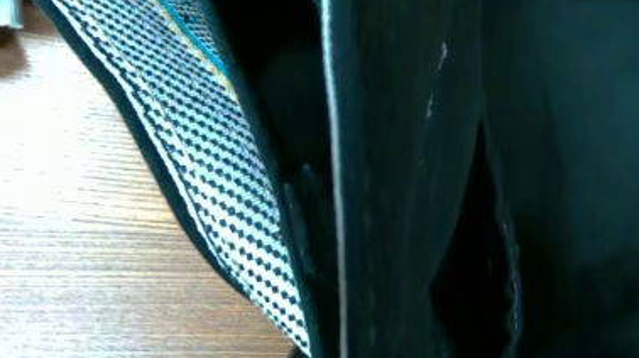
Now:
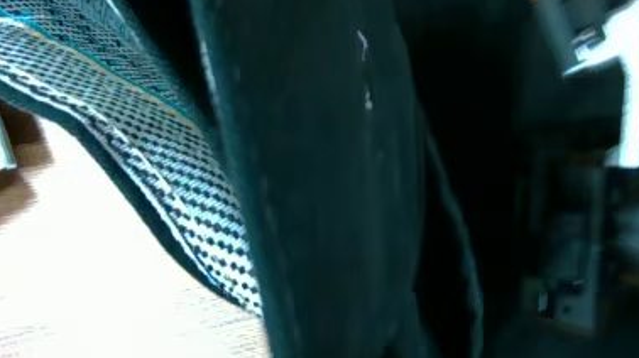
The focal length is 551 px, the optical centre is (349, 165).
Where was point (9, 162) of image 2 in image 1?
[15, 21]
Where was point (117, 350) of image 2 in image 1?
[77, 268]
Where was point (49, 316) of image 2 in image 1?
[6, 210]
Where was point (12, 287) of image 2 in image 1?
out of view
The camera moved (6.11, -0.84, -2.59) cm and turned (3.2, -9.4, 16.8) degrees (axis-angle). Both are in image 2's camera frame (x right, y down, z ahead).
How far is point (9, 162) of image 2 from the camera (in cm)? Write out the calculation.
Match in image 1: (15, 21)
Lens distortion: small
Without the rotation = (15, 21) rotated by (-3.2, 9.4, -16.8) degrees = (110, 144)
Parallax in x = 110 - 9 = 101 px
Pixels from centre = 110 - 349 = -239 px
Depth = (focal length · move right - pixels from centre · move ahead) / parallax = (551 · 6.11 - (-239) · (-2.59)) / 101 = (3366.61 - 619.01) / 101 = 2747.6 / 101 = 27.2 cm
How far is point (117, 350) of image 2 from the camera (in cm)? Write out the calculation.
Match in image 1: (77, 268)
Lens distortion: small
Without the rotation = (77, 268) rotated by (-3.2, 9.4, -16.8) degrees = (220, 351)
Parallax in x = 220 - 117 = 103 px
Pixels from centre = 220 - 349 = -129 px
Depth = (focal length · move right - pixels from centre · move ahead) / parallax = (551 · 6.11 - (-129) · (-2.59)) / 103 = (3366.61 - 334.11) / 103 = 3032.5 / 103 = 29.4 cm
